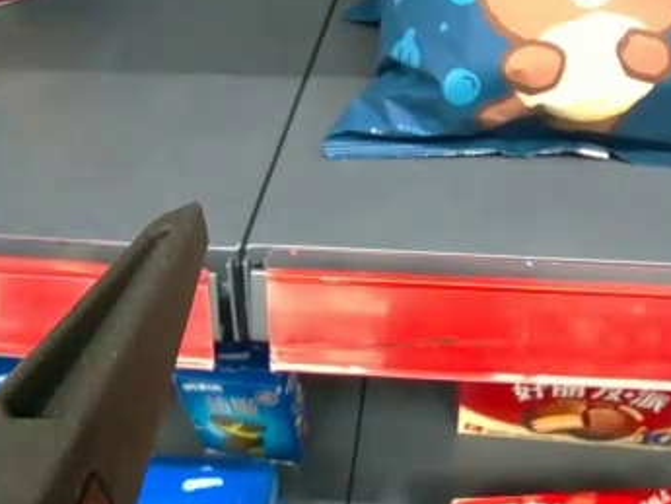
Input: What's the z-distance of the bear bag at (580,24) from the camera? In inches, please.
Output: 9.9 in.
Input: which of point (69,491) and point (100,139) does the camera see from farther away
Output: Point (100,139).
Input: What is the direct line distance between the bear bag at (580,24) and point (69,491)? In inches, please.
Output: 9.9 in.
